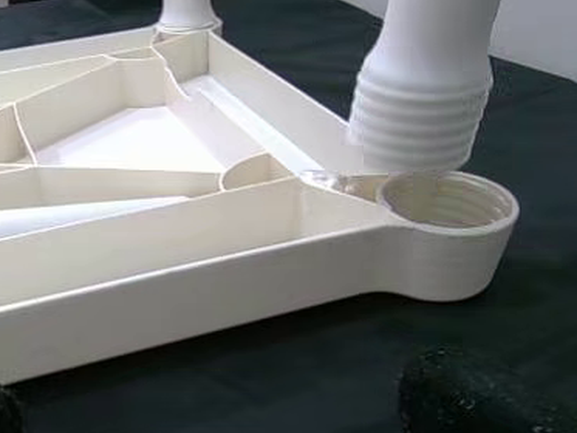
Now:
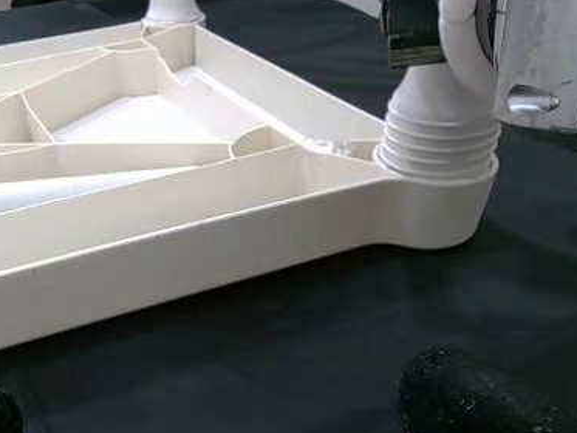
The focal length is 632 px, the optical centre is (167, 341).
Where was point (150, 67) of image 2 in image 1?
[157, 77]
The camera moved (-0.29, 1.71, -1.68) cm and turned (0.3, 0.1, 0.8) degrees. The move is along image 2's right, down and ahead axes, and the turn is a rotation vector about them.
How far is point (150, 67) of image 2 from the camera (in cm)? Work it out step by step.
Same point in image 1: (157, 77)
Lens distortion: small
Without the rotation = (157, 77) rotated by (-0.3, -0.1, -0.8) degrees = (152, 81)
Disparity in y = 81 - 67 = 14 px
Pixels from centre = 81 - 341 = -260 px
Depth = (focal length * move down - pixels from centre * move ahead) / disparity = (632 * 1.71 - (-260) * (-1.68)) / 14 = (1080.72 - 436.8) / 14 = 643.92 / 14 = 46.0 cm
